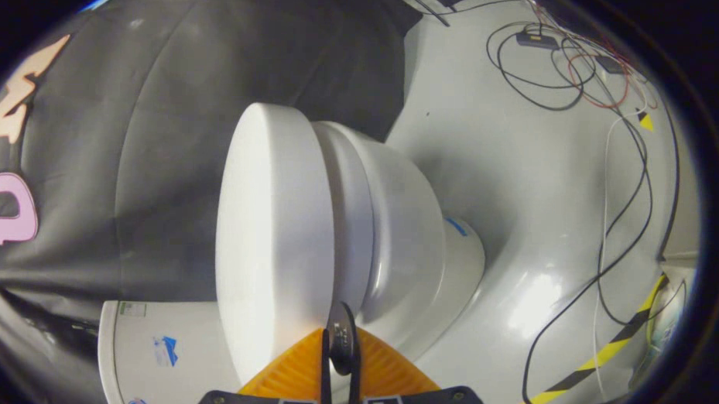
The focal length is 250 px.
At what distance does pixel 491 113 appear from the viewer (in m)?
0.53

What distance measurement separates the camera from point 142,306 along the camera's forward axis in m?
0.34

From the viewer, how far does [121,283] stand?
19.68 inches

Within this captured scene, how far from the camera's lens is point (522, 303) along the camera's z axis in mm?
347

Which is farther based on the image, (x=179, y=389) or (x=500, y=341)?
(x=500, y=341)

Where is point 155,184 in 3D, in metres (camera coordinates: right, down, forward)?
(-0.498, -0.072, 0.482)

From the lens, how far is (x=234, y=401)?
0.158 ft

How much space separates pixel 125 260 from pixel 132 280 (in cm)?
9.4

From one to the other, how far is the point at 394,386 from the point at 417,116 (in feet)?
2.57

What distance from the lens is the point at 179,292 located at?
2.083ft

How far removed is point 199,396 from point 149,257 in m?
0.52

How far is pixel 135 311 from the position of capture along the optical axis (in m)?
0.32

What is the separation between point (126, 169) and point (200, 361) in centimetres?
53.2

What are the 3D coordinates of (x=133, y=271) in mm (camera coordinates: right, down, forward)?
(-693, 214, 521)

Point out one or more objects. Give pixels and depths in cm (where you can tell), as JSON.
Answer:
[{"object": "yellow-and-black tape strip", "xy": [597, 361]}, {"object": "bowl", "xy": [411, 249]}, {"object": "long black cable", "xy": [624, 254]}, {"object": "grey floor", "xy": [531, 203], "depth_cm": 41.1}, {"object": "white tank", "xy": [159, 365], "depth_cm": 23.9}, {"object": "black cloth wall", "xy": [167, 125], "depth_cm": 44.0}]

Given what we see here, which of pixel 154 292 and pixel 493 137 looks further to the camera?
pixel 154 292

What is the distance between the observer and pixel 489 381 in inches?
11.77
